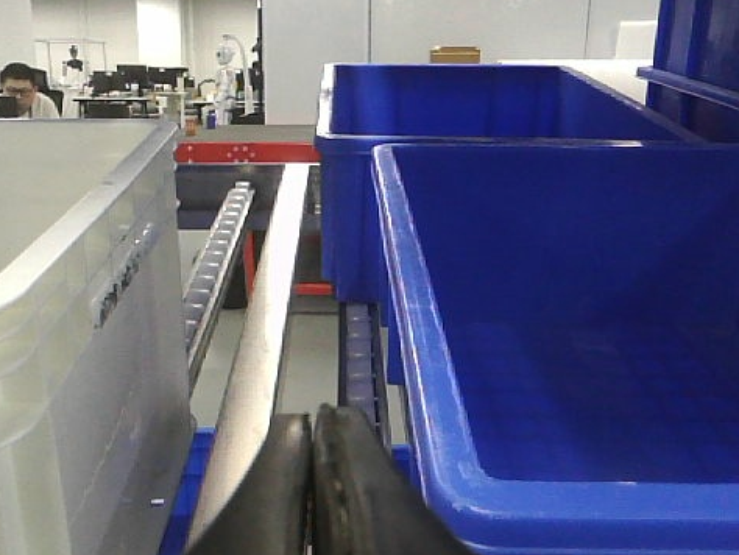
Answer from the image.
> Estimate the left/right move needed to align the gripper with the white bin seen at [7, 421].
Left by 10.6 centimeters
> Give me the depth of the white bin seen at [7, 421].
27.0 centimeters
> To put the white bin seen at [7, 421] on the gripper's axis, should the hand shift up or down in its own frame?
Down
